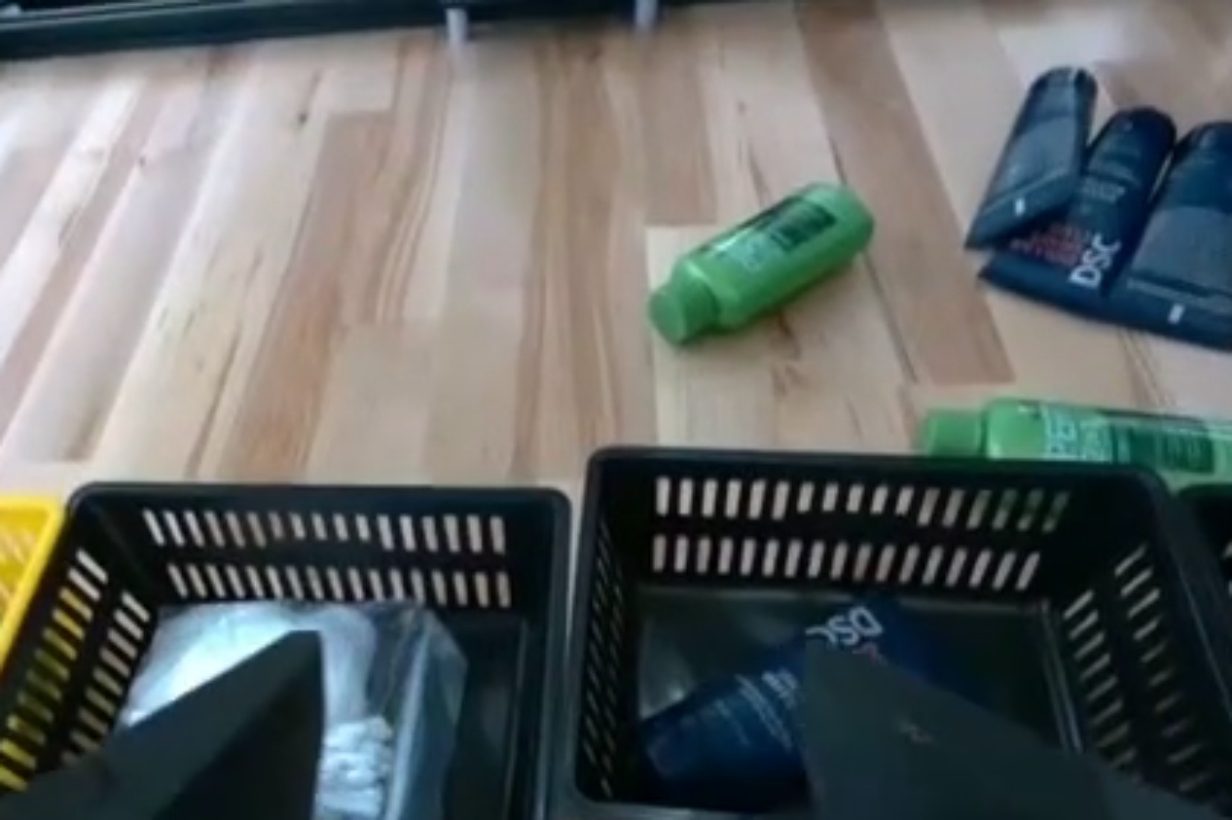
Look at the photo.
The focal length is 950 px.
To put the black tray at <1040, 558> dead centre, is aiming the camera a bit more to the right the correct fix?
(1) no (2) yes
2
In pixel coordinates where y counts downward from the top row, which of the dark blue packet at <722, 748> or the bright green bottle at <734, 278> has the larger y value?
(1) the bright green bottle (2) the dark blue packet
2
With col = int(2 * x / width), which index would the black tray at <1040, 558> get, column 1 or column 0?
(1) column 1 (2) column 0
1
